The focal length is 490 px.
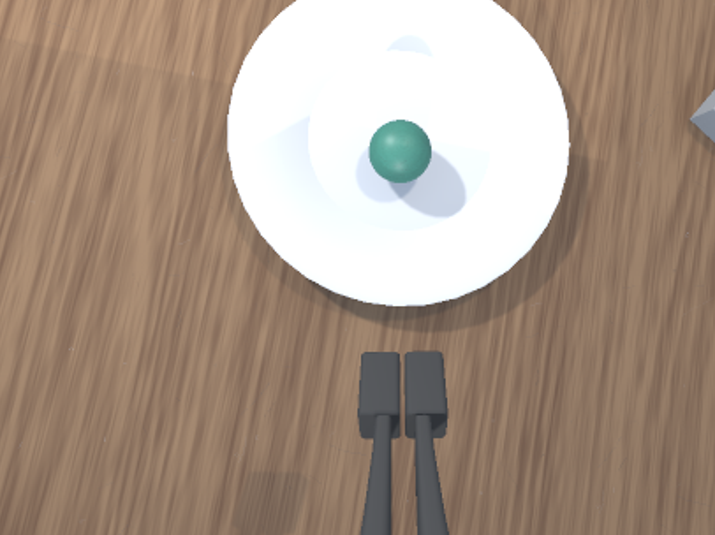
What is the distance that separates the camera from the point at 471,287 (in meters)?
0.247

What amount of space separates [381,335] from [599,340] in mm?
121

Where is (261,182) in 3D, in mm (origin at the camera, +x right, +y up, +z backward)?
(-47, 44, -248)

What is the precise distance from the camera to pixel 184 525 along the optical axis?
0.263 metres

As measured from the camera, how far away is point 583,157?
0.266m

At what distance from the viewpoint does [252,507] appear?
26.4 centimetres

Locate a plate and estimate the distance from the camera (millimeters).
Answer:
(370, 80), 259 millimeters

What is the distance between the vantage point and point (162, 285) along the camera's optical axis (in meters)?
0.262

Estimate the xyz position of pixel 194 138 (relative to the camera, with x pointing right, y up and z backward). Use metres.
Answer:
(-0.085, 0.070, -0.261)

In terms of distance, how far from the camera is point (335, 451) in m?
0.264

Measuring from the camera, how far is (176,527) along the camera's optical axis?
263mm

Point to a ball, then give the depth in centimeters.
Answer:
(400, 152), 22.8 centimeters

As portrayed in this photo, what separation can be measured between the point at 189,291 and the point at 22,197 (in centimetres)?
9.6

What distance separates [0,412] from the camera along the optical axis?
0.261 meters
